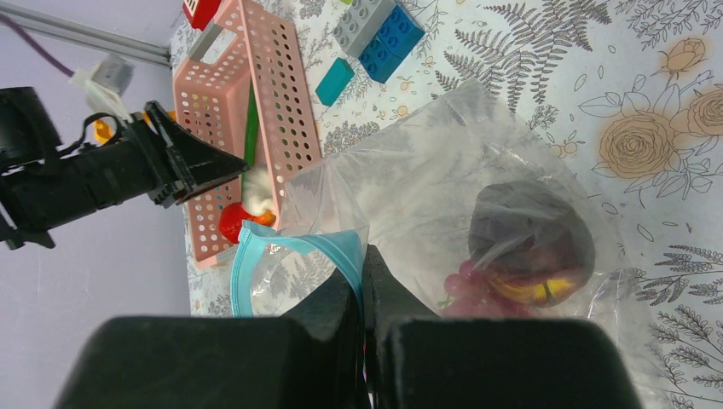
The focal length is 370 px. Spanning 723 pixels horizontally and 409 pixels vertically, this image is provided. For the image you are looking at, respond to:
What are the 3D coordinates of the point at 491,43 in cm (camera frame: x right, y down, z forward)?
(10.4, -13.7, 30.3)

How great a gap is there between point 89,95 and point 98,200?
0.11 meters

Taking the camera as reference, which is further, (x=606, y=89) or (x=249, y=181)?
(x=249, y=181)

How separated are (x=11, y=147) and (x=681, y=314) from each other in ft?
1.64

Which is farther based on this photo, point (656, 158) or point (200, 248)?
point (200, 248)

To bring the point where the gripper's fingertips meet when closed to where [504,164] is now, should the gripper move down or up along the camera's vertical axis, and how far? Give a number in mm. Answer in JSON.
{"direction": "up", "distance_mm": 54}

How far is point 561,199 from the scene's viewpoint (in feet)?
0.84

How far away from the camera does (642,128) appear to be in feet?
0.77

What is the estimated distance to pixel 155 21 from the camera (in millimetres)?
741

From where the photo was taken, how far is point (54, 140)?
318 mm

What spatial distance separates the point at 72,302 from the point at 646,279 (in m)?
0.83

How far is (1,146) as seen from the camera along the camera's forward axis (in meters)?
0.29

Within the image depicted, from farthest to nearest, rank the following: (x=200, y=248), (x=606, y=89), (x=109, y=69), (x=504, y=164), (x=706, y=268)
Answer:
(x=200, y=248) > (x=109, y=69) > (x=504, y=164) > (x=606, y=89) > (x=706, y=268)

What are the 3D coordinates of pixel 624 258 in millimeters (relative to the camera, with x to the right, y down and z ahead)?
(171, 33, 241)

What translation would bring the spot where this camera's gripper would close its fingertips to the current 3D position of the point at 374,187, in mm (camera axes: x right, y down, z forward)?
(10, -38, 188)

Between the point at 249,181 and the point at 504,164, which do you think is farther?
the point at 249,181

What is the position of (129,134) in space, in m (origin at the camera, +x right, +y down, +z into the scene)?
(-0.234, -0.074, 0.363)

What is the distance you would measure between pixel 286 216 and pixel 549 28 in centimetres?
26.7

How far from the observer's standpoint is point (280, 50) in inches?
16.98

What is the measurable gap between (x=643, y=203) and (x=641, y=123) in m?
0.05

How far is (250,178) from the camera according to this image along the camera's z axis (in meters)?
0.51

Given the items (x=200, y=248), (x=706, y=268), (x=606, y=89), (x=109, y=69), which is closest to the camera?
(x=706, y=268)

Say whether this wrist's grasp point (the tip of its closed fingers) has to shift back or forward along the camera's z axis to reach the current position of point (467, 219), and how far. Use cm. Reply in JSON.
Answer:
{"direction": "forward", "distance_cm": 14.5}

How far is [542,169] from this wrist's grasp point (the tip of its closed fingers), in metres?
0.19

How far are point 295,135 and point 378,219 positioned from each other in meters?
0.15

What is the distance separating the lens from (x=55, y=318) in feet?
2.07

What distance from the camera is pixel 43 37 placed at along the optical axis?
69.2 cm
